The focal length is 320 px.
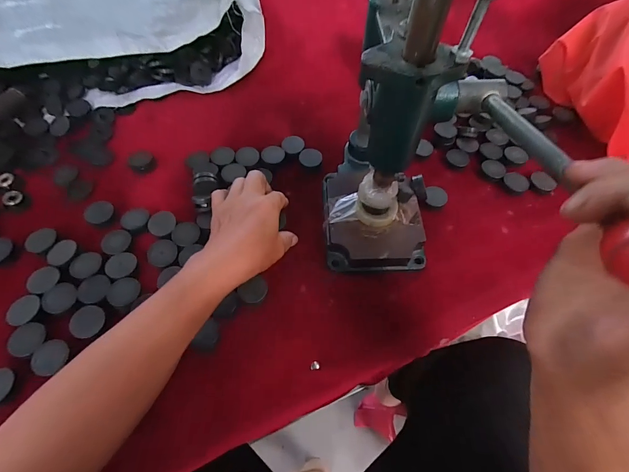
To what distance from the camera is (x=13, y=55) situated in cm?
42.7

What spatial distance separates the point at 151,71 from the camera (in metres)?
0.51

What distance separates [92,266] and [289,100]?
368 millimetres

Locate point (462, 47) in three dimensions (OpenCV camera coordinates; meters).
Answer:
(0.100, -0.128, 0.217)

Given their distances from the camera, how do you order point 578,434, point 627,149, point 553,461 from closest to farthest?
1. point 578,434
2. point 553,461
3. point 627,149

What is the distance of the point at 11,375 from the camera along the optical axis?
30.7 centimetres

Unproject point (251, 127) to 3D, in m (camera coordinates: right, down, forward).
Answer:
(-0.096, -0.168, 0.496)

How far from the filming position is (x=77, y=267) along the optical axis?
360 millimetres

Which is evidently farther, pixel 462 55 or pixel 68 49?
pixel 68 49

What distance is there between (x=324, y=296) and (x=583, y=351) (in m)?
0.24

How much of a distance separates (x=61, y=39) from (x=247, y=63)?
25.7 centimetres

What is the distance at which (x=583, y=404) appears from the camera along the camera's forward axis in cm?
18.8

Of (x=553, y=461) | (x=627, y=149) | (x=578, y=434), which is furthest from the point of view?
(x=627, y=149)

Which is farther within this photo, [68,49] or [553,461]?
[68,49]

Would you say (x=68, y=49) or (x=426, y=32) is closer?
(x=426, y=32)

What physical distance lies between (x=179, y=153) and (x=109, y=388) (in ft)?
1.08

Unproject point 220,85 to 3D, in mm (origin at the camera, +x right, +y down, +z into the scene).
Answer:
(-155, -248, 528)

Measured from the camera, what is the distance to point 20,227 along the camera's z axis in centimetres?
38.1

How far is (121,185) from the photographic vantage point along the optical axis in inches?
16.85

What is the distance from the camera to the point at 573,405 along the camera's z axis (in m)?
0.19

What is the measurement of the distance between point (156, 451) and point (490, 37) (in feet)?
2.83

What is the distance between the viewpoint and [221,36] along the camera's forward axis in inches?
22.53

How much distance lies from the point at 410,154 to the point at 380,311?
0.605ft
